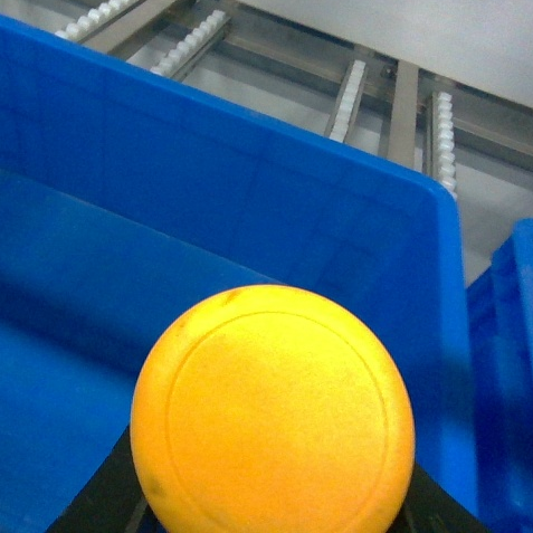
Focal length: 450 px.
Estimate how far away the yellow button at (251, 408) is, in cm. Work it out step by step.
True size ~ 4.1 cm
Edge pixels: (132, 408), (411, 408)
Size in pixels = 411 - 132 = 279 px
Distance from the camera = focal length * true size / size in pixels = 450 * 4.1 / 279 = 6.6 cm
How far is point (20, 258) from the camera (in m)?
0.407
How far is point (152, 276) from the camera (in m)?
0.418
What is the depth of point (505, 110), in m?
0.804
